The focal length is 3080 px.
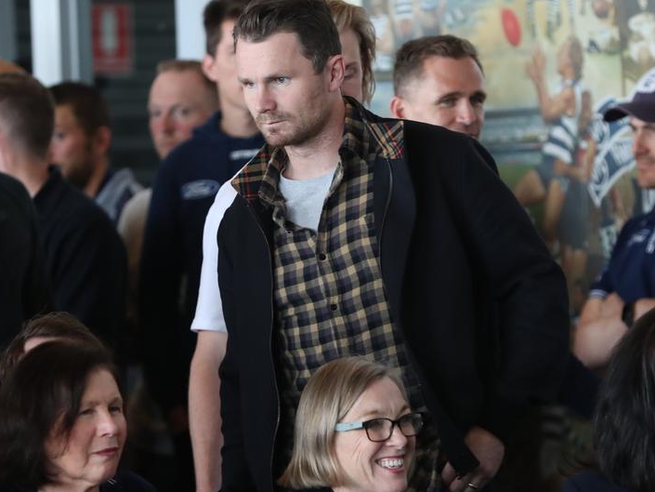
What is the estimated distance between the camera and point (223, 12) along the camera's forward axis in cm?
939

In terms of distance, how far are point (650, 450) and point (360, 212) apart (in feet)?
2.38

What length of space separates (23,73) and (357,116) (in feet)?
13.3

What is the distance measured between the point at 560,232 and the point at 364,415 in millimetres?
4329

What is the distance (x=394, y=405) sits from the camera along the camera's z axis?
578 centimetres

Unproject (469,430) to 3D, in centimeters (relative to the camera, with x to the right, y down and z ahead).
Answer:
(27, 35, 590)

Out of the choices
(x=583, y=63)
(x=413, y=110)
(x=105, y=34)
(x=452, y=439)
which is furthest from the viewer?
(x=105, y=34)

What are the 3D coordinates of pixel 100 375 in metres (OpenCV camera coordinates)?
(-0.44, 0.25, 5.95)

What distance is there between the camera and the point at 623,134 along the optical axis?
9.78 meters

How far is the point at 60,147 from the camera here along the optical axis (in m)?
11.2

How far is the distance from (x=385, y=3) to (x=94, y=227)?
5.59 ft

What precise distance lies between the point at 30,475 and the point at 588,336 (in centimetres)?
364

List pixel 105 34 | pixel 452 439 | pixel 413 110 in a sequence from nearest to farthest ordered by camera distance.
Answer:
pixel 452 439
pixel 413 110
pixel 105 34

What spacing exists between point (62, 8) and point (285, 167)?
7.14m

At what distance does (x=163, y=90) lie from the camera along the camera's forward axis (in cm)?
1097

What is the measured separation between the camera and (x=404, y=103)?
8.25 m

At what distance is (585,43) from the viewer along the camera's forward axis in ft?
32.3

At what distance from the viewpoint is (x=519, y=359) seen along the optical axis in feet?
19.1

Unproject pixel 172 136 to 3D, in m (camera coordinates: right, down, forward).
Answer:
(-0.55, -0.39, 11.01)

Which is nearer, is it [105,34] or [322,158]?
[322,158]

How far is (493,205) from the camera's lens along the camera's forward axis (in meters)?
5.92

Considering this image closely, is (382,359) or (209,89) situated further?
(209,89)

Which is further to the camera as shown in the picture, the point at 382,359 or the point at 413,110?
the point at 413,110
